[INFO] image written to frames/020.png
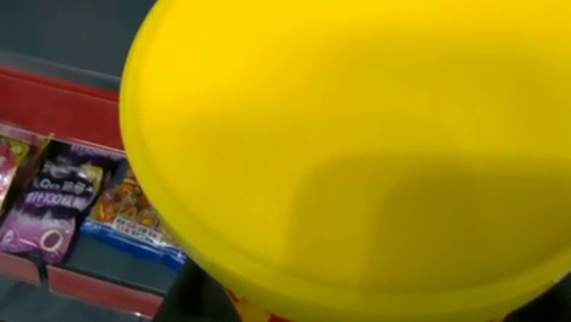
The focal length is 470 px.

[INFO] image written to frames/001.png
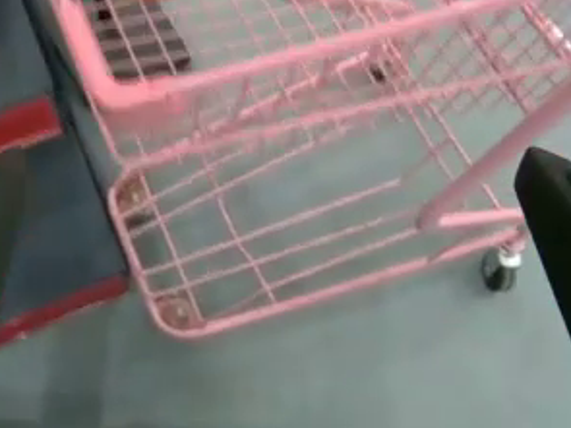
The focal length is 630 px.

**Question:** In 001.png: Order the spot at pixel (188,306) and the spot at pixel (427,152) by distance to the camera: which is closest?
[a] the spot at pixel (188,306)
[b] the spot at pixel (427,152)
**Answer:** [a]

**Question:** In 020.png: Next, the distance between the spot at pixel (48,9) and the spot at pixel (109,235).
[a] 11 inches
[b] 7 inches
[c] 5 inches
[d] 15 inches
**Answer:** [d]

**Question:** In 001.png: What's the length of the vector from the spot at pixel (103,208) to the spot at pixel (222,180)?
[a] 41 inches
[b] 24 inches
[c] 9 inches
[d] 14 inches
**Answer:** [c]

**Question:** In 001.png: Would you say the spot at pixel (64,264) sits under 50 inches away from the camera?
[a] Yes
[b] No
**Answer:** [a]

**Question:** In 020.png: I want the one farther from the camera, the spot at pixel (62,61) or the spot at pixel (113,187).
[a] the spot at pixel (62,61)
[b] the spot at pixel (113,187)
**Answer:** [b]

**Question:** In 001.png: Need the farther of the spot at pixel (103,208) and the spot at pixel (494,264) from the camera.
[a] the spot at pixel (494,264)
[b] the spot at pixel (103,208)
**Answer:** [a]

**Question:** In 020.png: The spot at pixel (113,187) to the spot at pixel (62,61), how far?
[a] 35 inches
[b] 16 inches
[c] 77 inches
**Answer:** [b]

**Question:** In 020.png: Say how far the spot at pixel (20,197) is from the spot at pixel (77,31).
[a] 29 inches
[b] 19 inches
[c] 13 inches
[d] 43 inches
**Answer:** [b]

